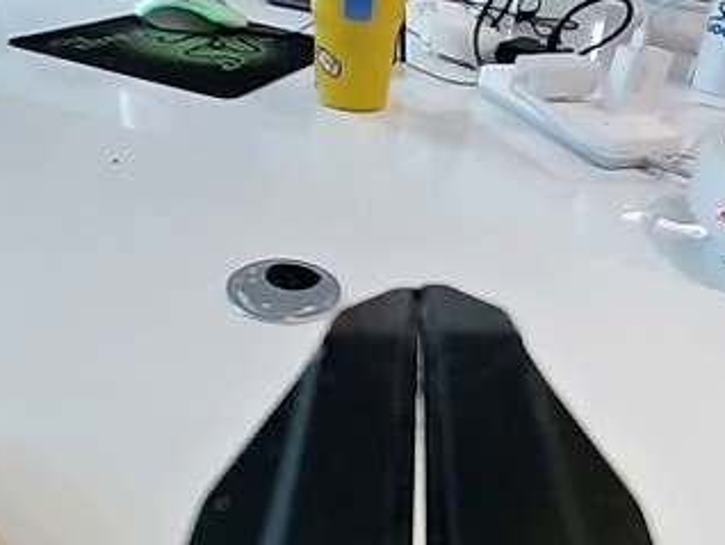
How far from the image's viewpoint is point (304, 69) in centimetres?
72.8

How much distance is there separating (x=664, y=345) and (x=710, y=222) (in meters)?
0.120

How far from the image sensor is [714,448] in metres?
0.283

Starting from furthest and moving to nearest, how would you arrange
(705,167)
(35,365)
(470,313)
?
1. (705,167)
2. (35,365)
3. (470,313)

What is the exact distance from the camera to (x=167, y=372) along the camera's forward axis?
0.291 meters

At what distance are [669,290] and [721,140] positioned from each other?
116 millimetres

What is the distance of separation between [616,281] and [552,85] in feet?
0.940

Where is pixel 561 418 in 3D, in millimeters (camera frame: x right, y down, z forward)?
(21, 15, 72)

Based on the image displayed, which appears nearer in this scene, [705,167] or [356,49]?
[705,167]

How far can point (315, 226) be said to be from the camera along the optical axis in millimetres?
418

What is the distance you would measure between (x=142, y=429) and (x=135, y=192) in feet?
0.680

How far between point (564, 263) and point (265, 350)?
197 millimetres

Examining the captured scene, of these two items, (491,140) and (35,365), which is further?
(491,140)

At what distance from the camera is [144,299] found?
336 mm

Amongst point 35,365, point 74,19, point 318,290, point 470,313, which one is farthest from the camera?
point 74,19

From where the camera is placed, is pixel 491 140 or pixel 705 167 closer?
pixel 705 167

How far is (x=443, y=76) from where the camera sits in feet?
2.461

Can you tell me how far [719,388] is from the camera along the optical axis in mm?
318

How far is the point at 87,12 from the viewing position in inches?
32.18

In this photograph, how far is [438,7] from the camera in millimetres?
850

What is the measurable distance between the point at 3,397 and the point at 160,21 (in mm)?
627

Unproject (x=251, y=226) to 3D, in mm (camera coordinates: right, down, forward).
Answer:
(-64, -27, 409)

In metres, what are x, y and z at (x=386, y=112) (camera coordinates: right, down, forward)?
(0.022, -0.144, 0.626)
